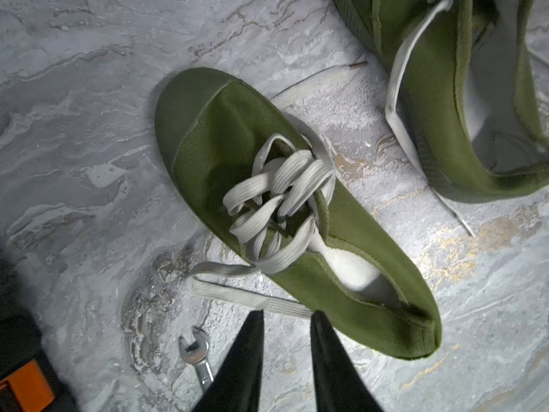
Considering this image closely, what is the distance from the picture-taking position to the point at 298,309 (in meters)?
0.213

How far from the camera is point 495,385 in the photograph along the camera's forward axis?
20.4 cm

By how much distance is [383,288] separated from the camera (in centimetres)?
19.2

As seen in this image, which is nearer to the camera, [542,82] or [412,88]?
[412,88]

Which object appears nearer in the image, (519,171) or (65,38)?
(519,171)

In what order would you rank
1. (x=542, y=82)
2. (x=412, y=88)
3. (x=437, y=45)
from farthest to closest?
(x=542, y=82)
(x=412, y=88)
(x=437, y=45)

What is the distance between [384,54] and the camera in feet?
0.529

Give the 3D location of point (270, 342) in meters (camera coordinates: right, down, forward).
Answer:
(-0.002, 0.116, 0.217)

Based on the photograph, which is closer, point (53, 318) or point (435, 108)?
point (435, 108)

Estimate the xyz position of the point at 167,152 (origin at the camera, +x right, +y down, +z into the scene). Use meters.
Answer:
(-0.084, -0.040, 0.187)

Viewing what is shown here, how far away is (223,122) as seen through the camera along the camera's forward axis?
16.9 centimetres

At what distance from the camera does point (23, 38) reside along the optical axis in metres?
0.216

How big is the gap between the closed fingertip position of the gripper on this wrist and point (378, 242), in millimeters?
98

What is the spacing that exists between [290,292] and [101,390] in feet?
0.647

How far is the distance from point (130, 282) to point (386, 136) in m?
0.263

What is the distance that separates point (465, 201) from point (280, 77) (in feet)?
0.606

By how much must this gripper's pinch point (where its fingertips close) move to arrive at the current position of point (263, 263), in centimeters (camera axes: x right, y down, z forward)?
(-1.2, -1.6, 3.6)

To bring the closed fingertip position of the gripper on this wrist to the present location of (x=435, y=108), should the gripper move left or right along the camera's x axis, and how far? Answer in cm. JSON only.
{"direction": "right", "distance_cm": 10.6}

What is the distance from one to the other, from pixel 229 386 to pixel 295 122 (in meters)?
0.183

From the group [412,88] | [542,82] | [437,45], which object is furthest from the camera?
[542,82]

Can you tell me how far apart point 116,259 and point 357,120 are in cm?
24.9

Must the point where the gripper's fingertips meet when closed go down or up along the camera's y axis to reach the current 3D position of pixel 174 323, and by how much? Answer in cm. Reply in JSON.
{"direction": "down", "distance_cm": 5.3}

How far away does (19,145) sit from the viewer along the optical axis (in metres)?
0.221

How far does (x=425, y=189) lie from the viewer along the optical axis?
200 mm

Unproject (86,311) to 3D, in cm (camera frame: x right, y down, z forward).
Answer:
(-17.0, 8.9, 22.6)

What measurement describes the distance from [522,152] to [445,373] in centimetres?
18.7

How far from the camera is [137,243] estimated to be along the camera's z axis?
0.721 ft
